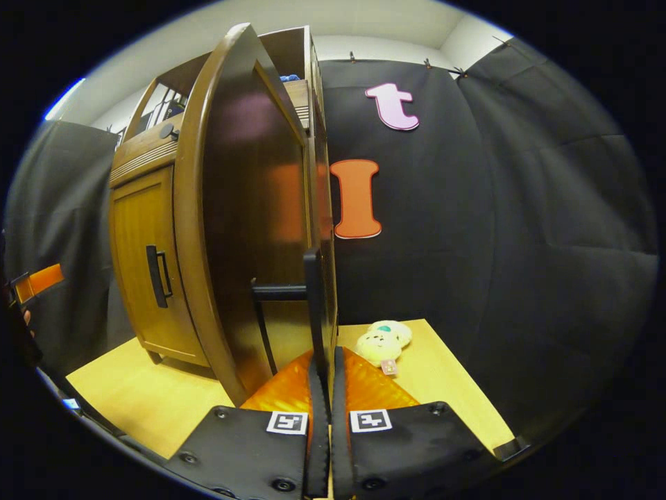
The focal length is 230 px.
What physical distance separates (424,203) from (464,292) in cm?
45.9

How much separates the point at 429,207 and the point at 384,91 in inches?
24.45

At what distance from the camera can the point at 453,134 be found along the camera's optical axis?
2.379 feet

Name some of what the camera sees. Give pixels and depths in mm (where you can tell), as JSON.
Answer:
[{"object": "light wooden table", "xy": [157, 396]}, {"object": "plush toy", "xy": [386, 340], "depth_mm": 562}]

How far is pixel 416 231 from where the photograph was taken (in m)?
0.81

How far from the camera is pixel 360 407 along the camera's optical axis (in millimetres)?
66

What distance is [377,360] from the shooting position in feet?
1.72

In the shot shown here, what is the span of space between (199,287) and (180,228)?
0.03 metres

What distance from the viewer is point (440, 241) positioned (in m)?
0.81

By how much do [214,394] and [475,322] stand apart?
1072mm

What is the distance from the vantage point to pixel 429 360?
1.740ft

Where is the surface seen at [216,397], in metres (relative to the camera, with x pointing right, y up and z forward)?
(-0.293, -0.425, 0.389)

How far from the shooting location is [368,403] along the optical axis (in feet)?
0.23

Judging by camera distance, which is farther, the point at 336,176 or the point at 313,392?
the point at 336,176

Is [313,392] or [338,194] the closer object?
[313,392]

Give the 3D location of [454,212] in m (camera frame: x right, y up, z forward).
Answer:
(0.483, 0.173, 0.783)

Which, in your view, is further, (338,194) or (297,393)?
(338,194)

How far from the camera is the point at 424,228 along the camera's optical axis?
80.4 cm
